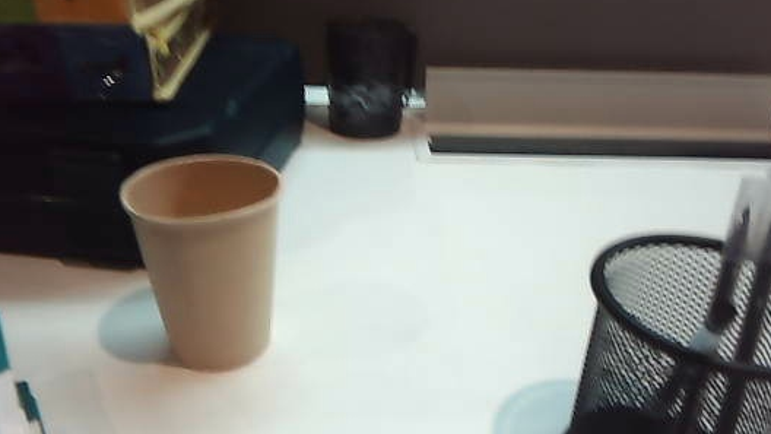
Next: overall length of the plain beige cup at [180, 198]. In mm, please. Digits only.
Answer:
111
